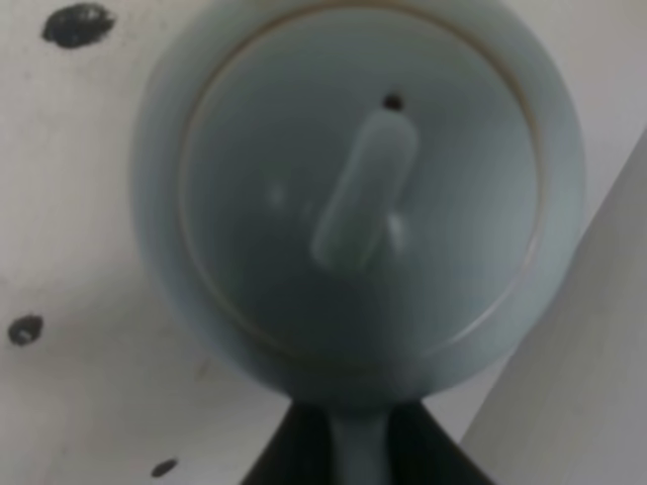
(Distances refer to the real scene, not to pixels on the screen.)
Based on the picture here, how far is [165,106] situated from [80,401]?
0.100 meters

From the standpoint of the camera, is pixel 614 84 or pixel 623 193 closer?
pixel 614 84

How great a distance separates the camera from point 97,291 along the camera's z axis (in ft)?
0.584

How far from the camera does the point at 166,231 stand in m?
0.172

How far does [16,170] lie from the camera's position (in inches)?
5.83

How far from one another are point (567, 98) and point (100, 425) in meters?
0.218

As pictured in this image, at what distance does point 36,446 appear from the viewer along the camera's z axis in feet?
0.643

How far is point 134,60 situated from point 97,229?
0.156 ft

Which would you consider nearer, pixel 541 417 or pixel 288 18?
pixel 288 18

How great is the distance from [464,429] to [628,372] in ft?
0.311

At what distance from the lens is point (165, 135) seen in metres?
0.163

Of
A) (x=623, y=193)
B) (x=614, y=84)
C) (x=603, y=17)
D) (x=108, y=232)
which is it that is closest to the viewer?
(x=108, y=232)

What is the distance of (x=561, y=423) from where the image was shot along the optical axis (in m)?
0.358

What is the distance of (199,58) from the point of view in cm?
15.9

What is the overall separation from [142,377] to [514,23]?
0.177m

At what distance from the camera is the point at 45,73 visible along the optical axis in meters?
0.140

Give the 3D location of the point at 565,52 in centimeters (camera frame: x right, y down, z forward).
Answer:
(9.7, -7.8, 24.5)

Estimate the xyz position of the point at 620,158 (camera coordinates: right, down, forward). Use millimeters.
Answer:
(152, -45, 314)

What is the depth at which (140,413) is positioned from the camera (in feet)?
0.701

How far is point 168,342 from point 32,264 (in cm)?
5.5

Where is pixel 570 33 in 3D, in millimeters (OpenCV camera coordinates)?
(97, -84, 241)

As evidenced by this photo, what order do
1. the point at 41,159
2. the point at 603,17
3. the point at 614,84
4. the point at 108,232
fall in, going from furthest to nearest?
the point at 614,84
the point at 603,17
the point at 108,232
the point at 41,159

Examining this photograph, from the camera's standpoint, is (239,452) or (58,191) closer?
(58,191)
